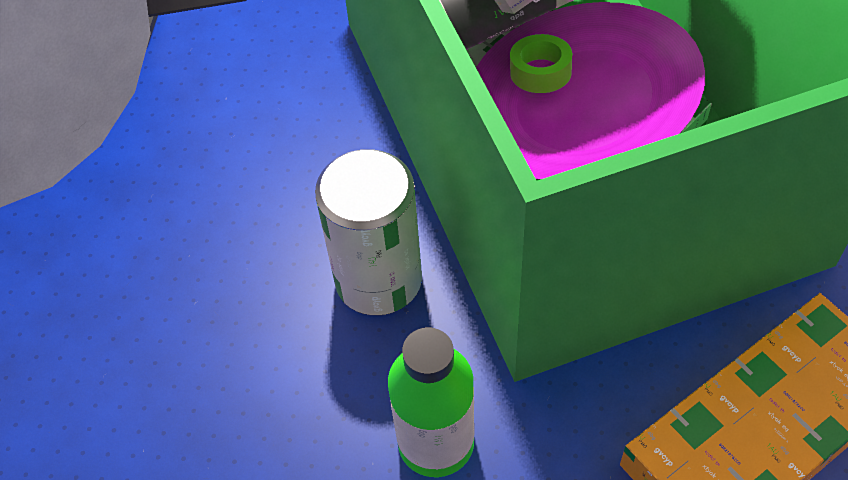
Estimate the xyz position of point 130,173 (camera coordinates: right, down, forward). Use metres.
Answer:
(-0.241, -0.055, 0.868)

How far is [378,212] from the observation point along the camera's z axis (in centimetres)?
68.7

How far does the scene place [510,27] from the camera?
816 mm

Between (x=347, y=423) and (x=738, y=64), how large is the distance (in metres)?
0.40

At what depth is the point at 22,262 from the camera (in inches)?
32.46

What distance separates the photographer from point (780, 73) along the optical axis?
2.485 ft

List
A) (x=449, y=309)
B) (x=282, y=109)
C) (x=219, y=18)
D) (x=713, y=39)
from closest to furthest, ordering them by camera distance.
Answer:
(x=449, y=309) < (x=713, y=39) < (x=282, y=109) < (x=219, y=18)

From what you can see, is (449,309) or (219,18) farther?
(219,18)

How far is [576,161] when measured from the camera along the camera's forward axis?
2.555 ft

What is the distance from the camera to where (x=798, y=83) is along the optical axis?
0.74m

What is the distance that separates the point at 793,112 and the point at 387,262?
0.918ft

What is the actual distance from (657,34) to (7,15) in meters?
0.64

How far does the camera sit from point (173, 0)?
17.54 inches

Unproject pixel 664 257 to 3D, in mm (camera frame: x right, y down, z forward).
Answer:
(154, 11, 677)

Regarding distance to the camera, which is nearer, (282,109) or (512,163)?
(512,163)

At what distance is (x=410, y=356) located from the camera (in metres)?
0.61

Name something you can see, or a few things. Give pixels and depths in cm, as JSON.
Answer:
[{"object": "bottle", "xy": [432, 404], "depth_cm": 62.9}, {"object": "can", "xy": [371, 230], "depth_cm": 68.6}]

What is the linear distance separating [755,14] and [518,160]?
0.943 feet
